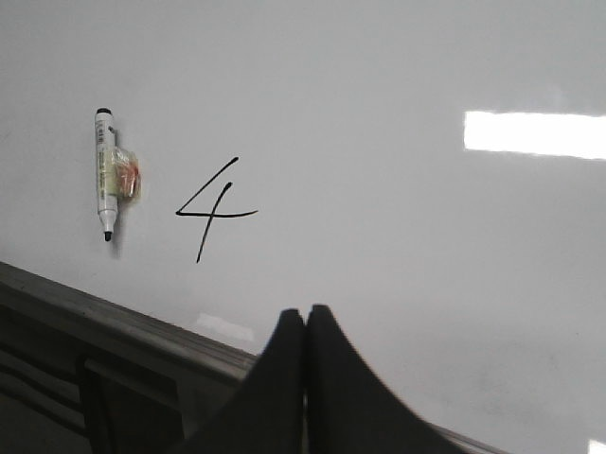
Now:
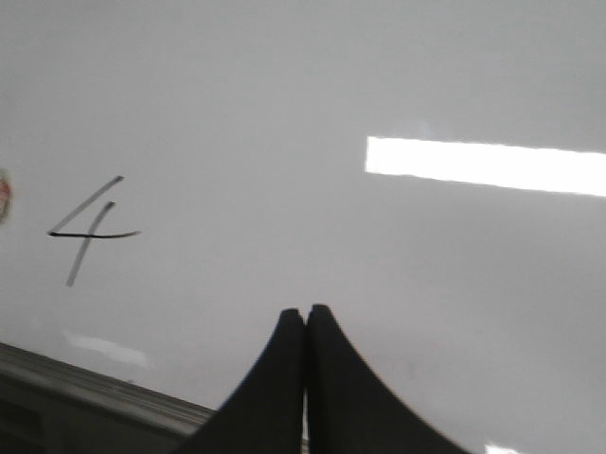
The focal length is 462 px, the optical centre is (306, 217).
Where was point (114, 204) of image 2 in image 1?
[231, 184]
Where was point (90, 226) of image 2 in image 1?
[212, 206]
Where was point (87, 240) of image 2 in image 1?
[210, 219]
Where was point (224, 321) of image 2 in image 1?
[346, 299]
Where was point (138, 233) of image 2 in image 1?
[256, 212]
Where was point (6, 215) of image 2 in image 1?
[136, 195]
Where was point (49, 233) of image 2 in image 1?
[176, 212]
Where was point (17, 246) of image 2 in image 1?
[149, 225]
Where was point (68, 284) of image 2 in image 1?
[196, 261]
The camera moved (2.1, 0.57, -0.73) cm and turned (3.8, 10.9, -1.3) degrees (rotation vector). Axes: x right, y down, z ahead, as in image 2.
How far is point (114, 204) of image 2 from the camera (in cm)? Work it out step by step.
Match in image 1: (231, 184)
Lens distortion: small
Corrected for the turn = (231, 184) rotated by (-3.8, -10.9, 1.3) degrees = (138, 211)
Disparity in x = 138 − 114 = 24 px
Pixels from centre = 138 − 306 = -168 px
Depth = (focal length × move right − pixels from centre × move ahead) ÷ disparity = (462 × 2.1 − (-168) × (-0.73)) ÷ 24 = (970.2 − 122.64) ÷ 24 = 847.56 ÷ 24 = 35.3 cm
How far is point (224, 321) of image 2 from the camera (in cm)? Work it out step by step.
Match in image 1: (346, 299)
Lens distortion: small
Corrected for the turn = (346, 299) rotated by (-3.8, -10.9, 1.3) degrees = (255, 331)
Disparity in x = 255 − 224 = 31 px
Pixels from centre = 255 − 306 = -51 px
Depth = (focal length × move right − pixels from centre × move ahead) ÷ disparity = (462 × 2.1 − (-51) × (-0.73)) ÷ 31 = (970.2 − 37.23) ÷ 31 = 932.97 ÷ 31 = 30.1 cm
